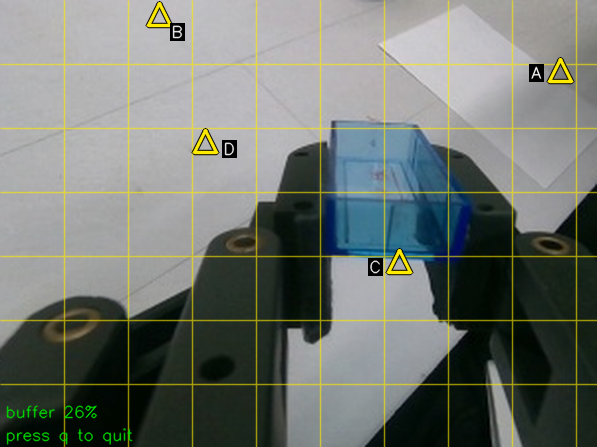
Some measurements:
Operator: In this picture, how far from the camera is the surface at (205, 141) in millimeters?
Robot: 229
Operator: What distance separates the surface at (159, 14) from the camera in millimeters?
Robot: 275
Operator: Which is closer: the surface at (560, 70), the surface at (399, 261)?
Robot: surface at (399, 261)
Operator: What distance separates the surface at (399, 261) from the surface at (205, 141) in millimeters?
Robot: 117
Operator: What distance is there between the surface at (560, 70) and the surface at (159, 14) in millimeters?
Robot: 291
